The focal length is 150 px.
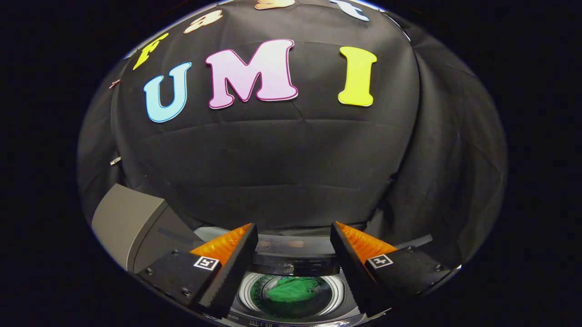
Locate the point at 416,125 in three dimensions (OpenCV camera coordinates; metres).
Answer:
(0.561, -0.236, 0.486)

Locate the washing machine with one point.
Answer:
[295, 248]

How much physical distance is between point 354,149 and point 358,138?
0.06m

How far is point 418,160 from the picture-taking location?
0.53 metres

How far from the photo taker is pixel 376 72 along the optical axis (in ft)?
1.24

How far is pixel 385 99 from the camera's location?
441mm

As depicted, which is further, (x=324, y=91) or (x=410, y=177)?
(x=410, y=177)

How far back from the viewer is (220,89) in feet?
1.44

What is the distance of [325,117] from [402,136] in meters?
0.38

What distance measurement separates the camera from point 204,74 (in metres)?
0.39

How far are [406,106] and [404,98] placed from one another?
4.3cm

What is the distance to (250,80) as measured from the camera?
16.70 inches

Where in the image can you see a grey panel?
[127,222]

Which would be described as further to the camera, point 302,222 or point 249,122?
point 302,222

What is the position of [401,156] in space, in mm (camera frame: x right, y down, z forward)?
(515, -73, 587)

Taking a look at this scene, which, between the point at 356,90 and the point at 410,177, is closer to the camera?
the point at 356,90

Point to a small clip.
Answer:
(116, 160)

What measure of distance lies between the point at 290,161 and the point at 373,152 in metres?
0.36

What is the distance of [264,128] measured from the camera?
53.7 centimetres

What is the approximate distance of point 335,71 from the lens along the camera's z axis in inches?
15.61
